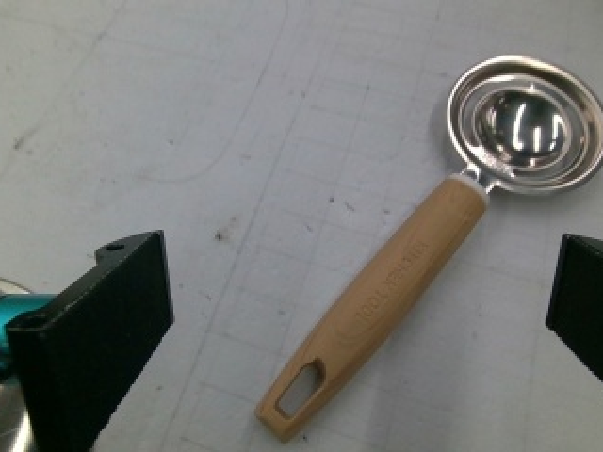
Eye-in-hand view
Along the camera's viewing axis, the tan wooden handle seen at (x=409, y=283) is 15 centimetres out.
The camera is separated from the spot at pixel (x=481, y=57) by 21 centimetres.
From the viewpoint of this photo, the spot at pixel (x=436, y=100) is 20 centimetres away.
The spot at pixel (x=53, y=274) appears at a camera distance of 18 centimetres.
The spot at pixel (x=174, y=159) appears at a camera distance of 20 centimetres.
The z-distance from the camera to the spot at pixel (x=49, y=275) is 18 centimetres.
The spot at pixel (x=345, y=245) sits 18 centimetres from the camera.
